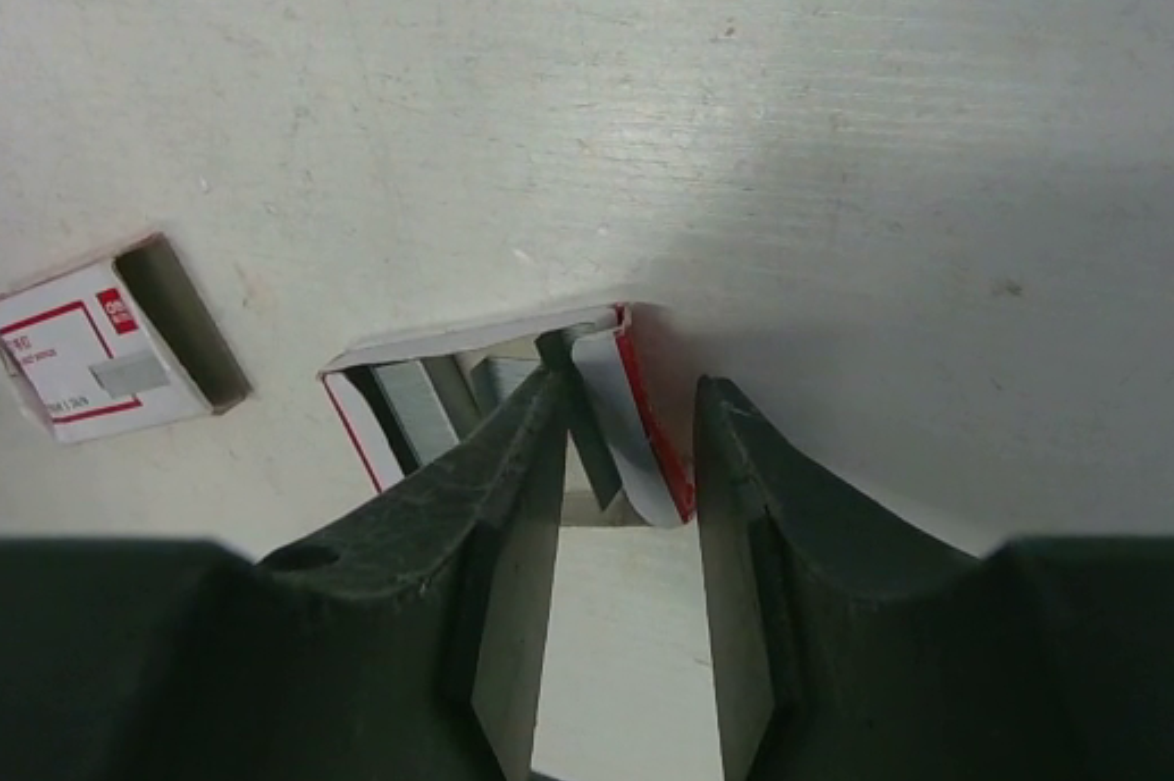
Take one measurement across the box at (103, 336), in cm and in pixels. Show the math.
Real span ~ 3.9 cm
Edge pixels: (73, 266), (142, 427)
Span in the image = sqrt((142 - 73)**2 + (427 - 266)**2) = 175 px
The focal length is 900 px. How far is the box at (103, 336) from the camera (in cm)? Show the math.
Depth = focal length * real span / span in the image = 900 * 3.9 / 175 = 20.1 cm
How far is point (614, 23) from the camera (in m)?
0.129
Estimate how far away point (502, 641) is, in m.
0.083
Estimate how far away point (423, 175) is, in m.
0.154
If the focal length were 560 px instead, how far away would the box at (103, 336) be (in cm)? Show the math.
Depth = focal length * real span / span in the image = 560 * 3.9 / 175 = 12.5 cm
